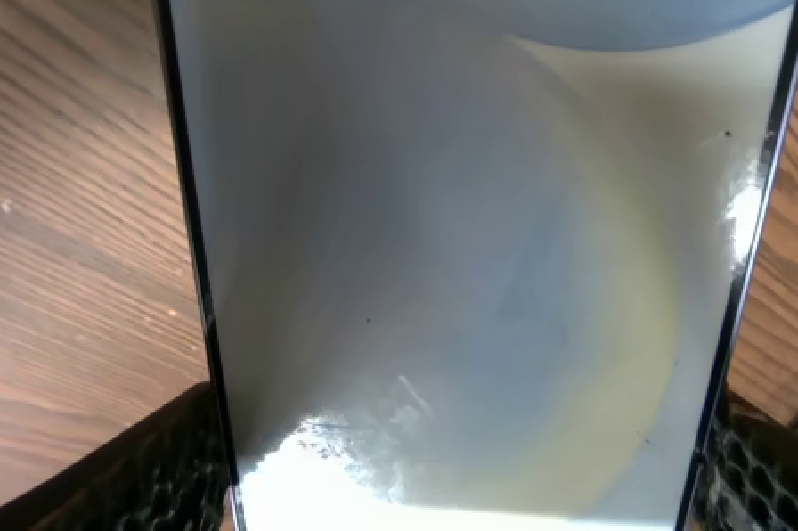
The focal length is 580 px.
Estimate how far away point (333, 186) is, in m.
0.071
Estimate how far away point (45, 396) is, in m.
0.243
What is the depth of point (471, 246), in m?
0.073
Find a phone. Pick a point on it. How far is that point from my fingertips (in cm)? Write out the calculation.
Where the fingertips would meet: at (468, 416), depth ≈ 9.5 cm
Phone: at (472, 195), depth ≈ 7.1 cm
Forward = object depth - fingertip depth = 7.1 - 9.5 = -2.4 cm
Right of the fingertips ≈ 0.1 cm
Down from the fingertips ≈ -3.6 cm
Straight-line distance = sqrt(forward^2 + right^2 + down^2) = sqrt((-2.4)^2 + 0.1^2 + (-3.6)^2) = 4.3 cm
